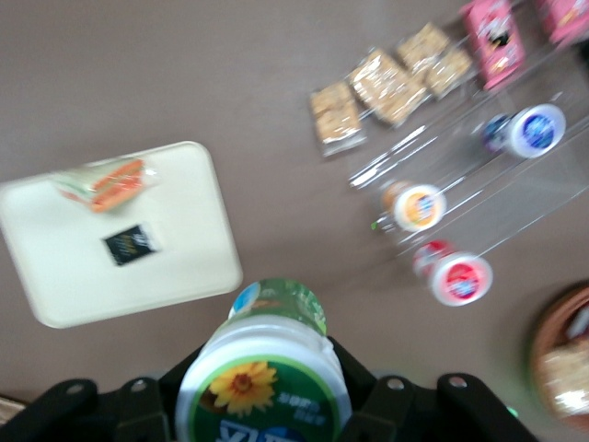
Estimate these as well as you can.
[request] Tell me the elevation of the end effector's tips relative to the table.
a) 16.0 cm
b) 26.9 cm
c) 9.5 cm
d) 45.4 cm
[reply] d
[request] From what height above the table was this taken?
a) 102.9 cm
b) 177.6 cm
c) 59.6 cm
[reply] c
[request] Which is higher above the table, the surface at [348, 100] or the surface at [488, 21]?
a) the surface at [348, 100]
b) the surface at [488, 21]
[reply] b
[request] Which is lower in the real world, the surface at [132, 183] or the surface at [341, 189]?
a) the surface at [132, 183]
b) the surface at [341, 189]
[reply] b
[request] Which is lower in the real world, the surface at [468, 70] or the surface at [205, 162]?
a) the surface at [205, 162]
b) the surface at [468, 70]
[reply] a
